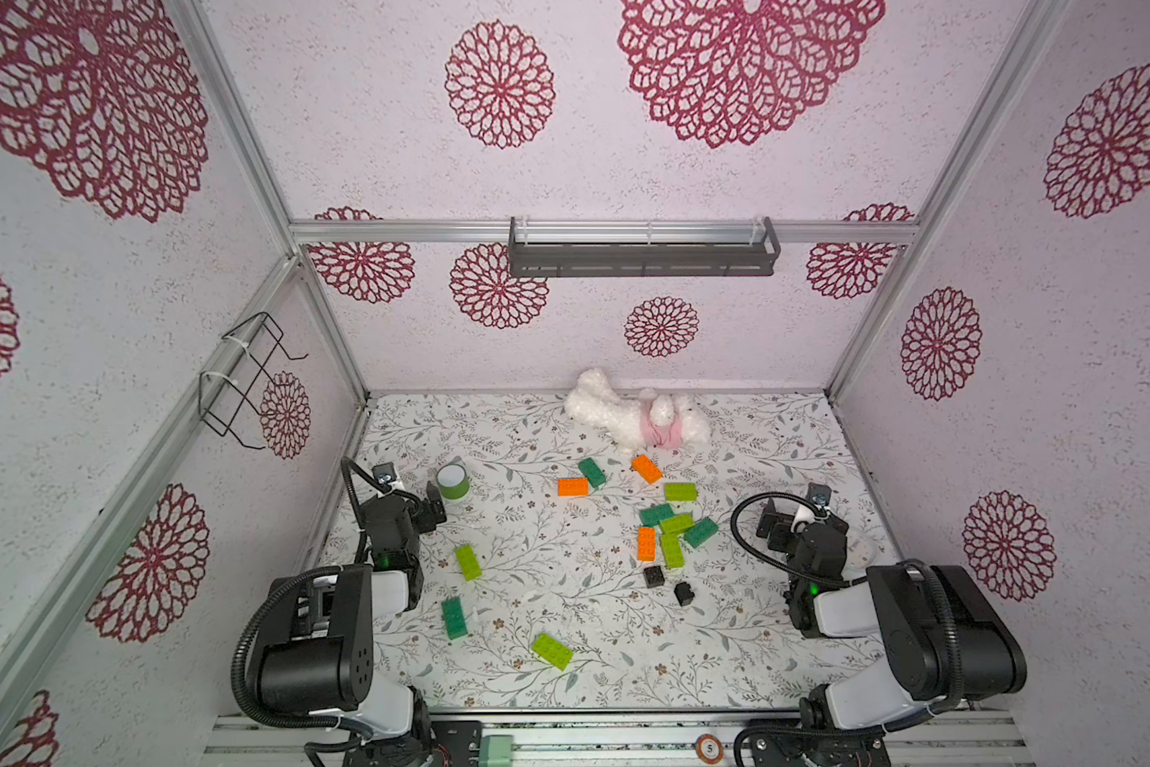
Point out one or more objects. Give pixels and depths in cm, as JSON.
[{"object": "white pink plush toy", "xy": [646, 420], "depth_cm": 104.7}]
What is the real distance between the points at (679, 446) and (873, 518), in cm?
41.4
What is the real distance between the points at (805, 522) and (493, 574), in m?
0.555
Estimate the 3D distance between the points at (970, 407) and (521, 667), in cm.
88.9
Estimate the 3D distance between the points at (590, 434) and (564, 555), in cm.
30.7
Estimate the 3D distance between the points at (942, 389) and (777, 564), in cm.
51.9
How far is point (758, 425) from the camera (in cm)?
117.7
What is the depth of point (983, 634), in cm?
47.6
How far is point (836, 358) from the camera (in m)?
1.209
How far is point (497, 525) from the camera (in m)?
1.004
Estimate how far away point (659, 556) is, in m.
0.961
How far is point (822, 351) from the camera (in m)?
1.195
